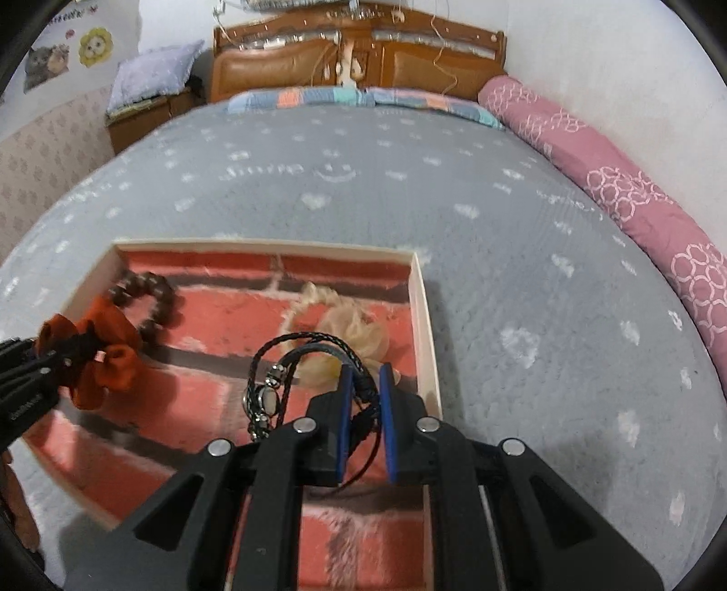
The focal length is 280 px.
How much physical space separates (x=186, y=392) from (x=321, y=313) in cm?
11.3

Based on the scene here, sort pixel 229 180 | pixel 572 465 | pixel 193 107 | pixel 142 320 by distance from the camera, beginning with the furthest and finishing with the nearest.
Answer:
pixel 193 107 → pixel 229 180 → pixel 142 320 → pixel 572 465

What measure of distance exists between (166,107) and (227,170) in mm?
1326

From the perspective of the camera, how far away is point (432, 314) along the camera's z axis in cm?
22.4

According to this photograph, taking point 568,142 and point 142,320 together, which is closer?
point 142,320

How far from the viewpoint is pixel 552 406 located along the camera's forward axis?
0.540 feet

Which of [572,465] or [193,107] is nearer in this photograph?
[572,465]

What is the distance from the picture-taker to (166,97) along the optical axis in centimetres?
94.1

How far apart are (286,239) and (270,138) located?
46.4cm

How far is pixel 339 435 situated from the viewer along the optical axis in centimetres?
7.4

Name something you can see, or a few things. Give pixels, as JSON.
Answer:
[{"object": "black bracelet", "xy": [309, 350]}, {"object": "scrunchie", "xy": [100, 350]}, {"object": "pale bracelet", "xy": [350, 332]}]

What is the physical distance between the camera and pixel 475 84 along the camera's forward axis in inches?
44.42

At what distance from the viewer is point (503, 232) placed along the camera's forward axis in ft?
1.067

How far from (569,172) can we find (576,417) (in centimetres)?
79.6

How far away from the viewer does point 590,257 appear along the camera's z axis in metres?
0.311

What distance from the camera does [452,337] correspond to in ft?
0.684

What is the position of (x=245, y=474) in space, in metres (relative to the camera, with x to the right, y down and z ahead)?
(-0.032, 0.047, 0.059)

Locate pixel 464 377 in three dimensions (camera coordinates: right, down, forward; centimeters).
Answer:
(7.1, 5.5, 18.4)
